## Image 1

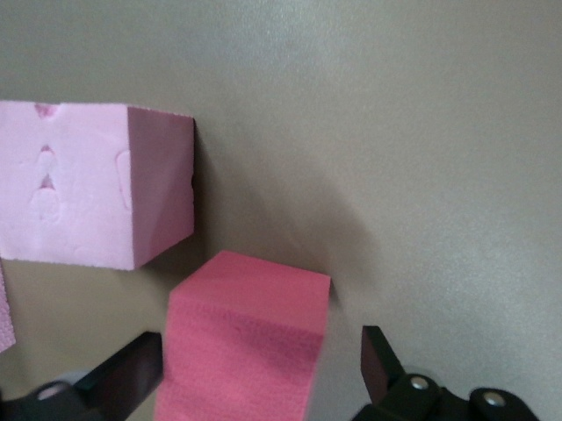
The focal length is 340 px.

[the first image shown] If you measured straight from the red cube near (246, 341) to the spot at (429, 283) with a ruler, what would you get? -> Approx. 10.1 centimeters.
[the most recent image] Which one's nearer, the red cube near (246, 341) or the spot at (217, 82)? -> The red cube near (246, 341).
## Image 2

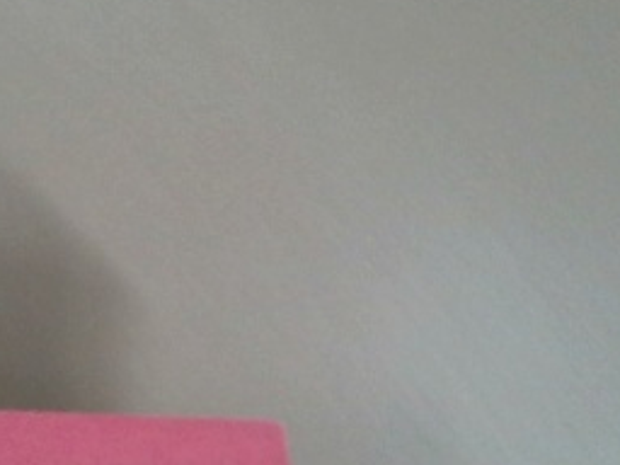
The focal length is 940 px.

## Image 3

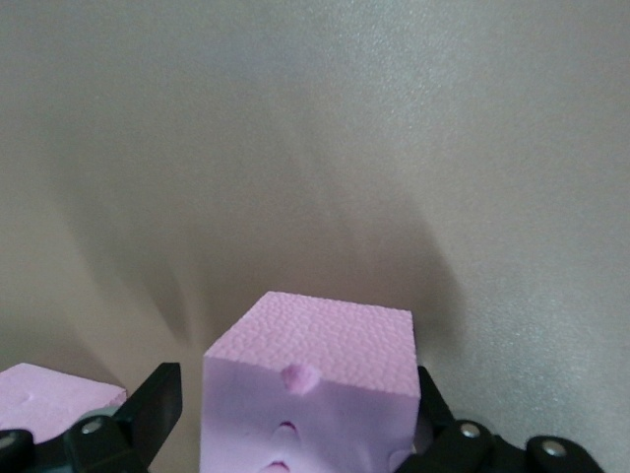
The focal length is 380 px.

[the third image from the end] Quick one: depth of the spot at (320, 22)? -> Approx. 15.9 centimeters.
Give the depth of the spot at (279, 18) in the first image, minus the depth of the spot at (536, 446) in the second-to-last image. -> -8.2 centimeters.
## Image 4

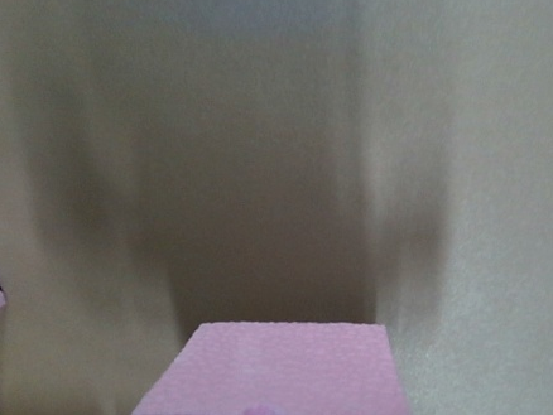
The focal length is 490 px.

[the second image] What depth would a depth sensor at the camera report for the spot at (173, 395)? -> Approx. 22.6 centimeters.
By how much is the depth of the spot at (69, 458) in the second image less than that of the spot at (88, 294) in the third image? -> 4.0 centimeters.
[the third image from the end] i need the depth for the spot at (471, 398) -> Approx. 24.0 centimeters.
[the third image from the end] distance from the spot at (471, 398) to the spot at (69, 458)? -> Approx. 12.4 centimeters.
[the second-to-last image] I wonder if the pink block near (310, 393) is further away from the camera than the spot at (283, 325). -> Nope.
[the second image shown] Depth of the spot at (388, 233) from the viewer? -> Approx. 23.2 centimeters.
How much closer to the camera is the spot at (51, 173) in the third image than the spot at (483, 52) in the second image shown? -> 5.5 centimeters.
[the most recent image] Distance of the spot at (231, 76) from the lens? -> Approx. 16.5 centimeters.
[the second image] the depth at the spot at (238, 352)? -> Approx. 22.8 centimeters.
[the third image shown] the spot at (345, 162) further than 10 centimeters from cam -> Yep.
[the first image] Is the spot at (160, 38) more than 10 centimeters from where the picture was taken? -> Yep.
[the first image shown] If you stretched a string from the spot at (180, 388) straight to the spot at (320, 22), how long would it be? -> Approx. 17.2 centimeters.
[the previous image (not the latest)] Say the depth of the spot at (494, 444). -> Approx. 10.1 centimeters.
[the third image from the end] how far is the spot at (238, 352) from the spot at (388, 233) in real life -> Approx. 4.6 centimeters.
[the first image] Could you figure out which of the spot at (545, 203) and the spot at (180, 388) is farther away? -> The spot at (545, 203).
